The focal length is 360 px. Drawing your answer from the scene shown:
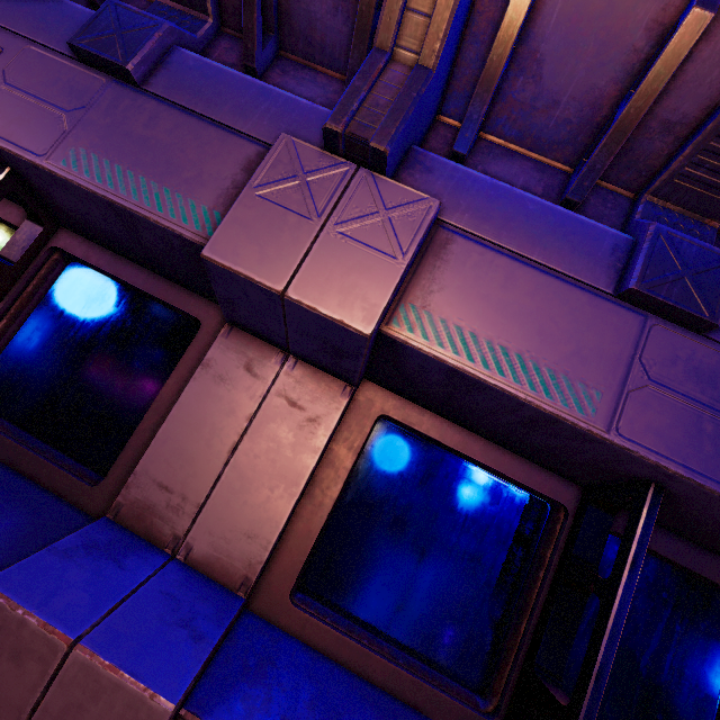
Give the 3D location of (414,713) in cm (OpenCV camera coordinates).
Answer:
(27, 175, 178)

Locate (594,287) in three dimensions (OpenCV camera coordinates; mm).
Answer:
(1129, -349, 1733)

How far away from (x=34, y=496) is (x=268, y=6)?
3042 millimetres

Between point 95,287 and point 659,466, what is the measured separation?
343 centimetres

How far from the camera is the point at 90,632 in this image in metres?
1.35

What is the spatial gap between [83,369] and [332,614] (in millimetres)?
2180

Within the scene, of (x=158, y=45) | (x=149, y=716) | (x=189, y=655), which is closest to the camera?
(x=149, y=716)

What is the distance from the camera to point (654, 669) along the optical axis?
199 centimetres

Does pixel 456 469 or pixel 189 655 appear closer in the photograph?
pixel 189 655

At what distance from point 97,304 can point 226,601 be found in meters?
2.08

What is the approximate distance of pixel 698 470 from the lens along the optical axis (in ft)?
5.09

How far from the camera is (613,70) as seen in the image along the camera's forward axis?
5.54 feet

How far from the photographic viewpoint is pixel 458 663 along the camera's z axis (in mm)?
2000

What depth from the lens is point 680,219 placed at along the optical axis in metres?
1.90

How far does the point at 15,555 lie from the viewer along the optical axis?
162 centimetres

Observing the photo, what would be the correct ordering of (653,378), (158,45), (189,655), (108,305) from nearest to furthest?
(189,655) → (653,378) → (158,45) → (108,305)

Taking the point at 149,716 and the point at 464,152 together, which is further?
the point at 464,152

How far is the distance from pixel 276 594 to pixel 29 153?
2691mm

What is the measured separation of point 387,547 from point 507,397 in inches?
46.1

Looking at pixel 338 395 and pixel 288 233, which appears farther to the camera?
pixel 338 395

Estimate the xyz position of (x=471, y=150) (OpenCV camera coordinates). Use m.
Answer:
(0.65, -1.22, 2.10)

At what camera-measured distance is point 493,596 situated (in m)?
2.07

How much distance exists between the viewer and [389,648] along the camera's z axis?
1953mm
